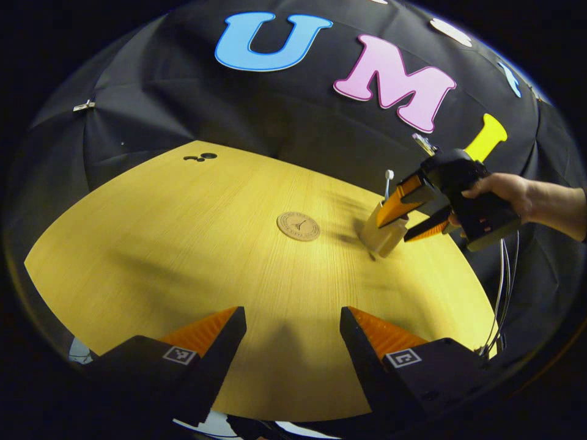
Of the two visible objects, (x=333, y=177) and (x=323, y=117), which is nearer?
(x=323, y=117)

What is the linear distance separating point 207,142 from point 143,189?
1.284 ft

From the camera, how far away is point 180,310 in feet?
0.578

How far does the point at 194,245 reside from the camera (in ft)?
0.874

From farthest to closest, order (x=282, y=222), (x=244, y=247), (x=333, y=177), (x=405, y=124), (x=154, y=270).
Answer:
1. (x=333, y=177)
2. (x=405, y=124)
3. (x=282, y=222)
4. (x=244, y=247)
5. (x=154, y=270)

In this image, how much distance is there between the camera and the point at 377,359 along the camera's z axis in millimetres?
68

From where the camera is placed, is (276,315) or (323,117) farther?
(323,117)

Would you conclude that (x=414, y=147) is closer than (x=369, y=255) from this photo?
No

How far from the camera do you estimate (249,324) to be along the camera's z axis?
7.57 inches

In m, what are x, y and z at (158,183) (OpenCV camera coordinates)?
(-0.303, -0.096, 0.355)

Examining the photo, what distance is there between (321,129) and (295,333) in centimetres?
60.1

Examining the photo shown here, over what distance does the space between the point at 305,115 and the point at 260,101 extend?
150mm

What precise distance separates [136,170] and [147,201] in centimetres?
16.9

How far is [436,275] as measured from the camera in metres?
0.383

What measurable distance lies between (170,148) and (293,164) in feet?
1.551

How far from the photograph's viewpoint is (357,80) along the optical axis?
39.9cm

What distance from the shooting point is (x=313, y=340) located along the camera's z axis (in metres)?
0.193

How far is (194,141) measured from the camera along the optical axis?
24.10 inches

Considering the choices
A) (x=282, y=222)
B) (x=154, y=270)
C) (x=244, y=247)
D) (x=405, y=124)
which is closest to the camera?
(x=154, y=270)

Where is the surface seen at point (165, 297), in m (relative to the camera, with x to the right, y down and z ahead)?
(-0.156, 0.105, 0.181)

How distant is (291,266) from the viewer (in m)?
0.297

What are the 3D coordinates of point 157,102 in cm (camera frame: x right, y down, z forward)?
(-46.7, -46.1, 42.3)

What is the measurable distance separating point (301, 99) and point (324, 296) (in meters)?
0.579
